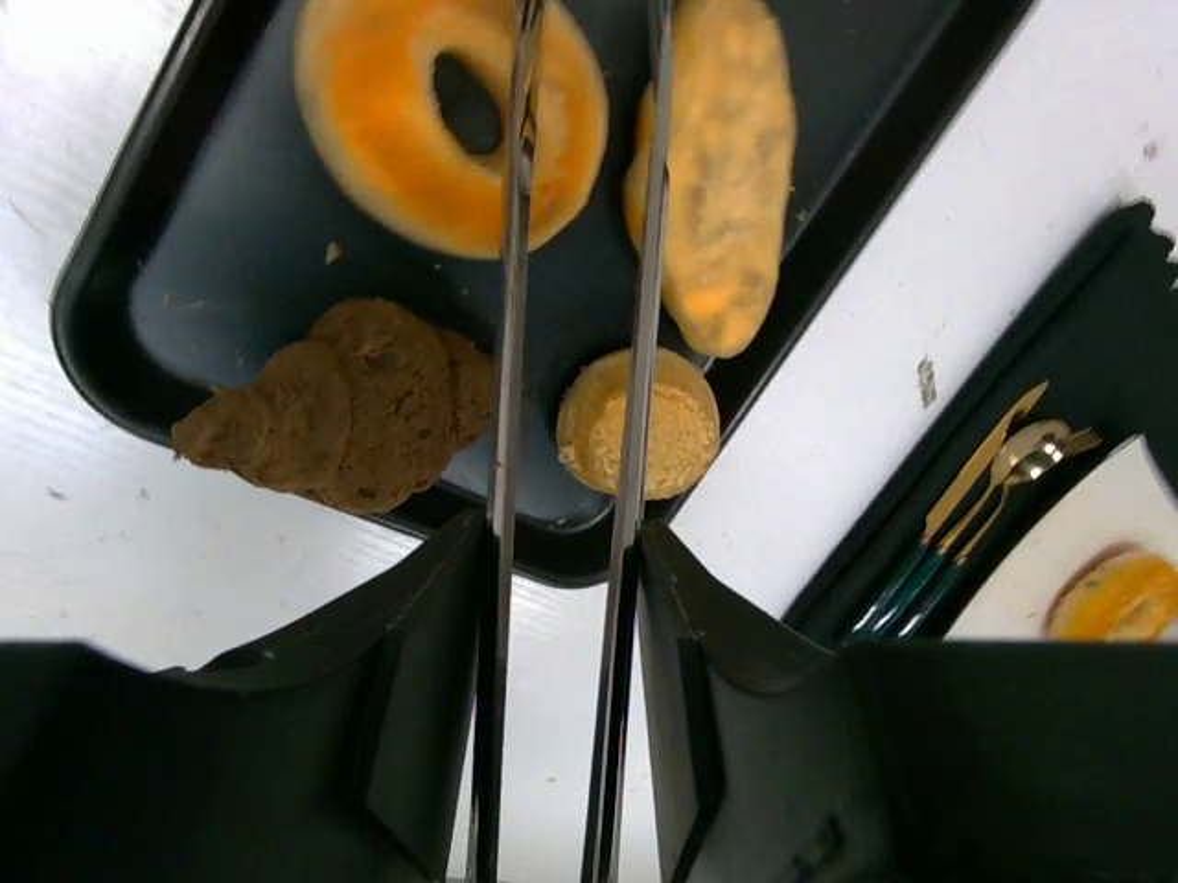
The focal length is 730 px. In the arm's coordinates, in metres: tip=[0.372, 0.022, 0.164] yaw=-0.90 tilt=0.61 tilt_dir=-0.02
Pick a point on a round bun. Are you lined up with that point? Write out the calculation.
Round bun: pixel (365, 54)
Spot straight below the gripper: (443, 376)
Offset right in the picture: about -0.015 m
Offset up in the picture: about 0.092 m
Picture right, in the arm's axes = (cos(yaw), sin(yaw)) = (cos(-0.90), sin(-0.90)) = (0.622, -0.783)
Picture up, in the arm's axes = (-sin(yaw), cos(yaw)) = (0.783, 0.622)
Move = offset right * picture right + offset up * picture up = -0.015 * (0.622, -0.783) + 0.092 * (0.783, 0.622) = (0.063, 0.069) m
New position = tip + move = (0.372, 0.022) + (0.063, 0.069) = (0.435, 0.091) m
Distance to move = sqrt(0.063^2 + 0.069^2) = 0.093 m
Lined up (within 0.02 m)? 0.093 >= 0.02, so no
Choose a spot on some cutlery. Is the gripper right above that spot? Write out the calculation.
Cutlery: pixel (1020, 409)
Spot straight below the gripper: (443, 376)
Offset right in the picture: about 0.337 m
Offset up in the picture: about -0.072 m
Picture right, in the arm's axes = (cos(yaw), sin(yaw)) = (cos(-0.90), sin(-0.90)) = (0.622, -0.783)
Picture up, in the arm's axes = (-sin(yaw), cos(yaw)) = (0.783, 0.622)
Move = offset right * picture right + offset up * picture up = 0.337 * (0.622, -0.783) + (-0.072) * (0.783, 0.622) = (0.153, -0.309) m
New position = tip + move = (0.372, 0.022) + (0.153, -0.309) = (0.525, -0.287) m
Distance to move = sqrt(0.153^2 + (-0.309)^2) = 0.345 m
Lined up (within 0.02 m)? 0.345 >= 0.02, so no
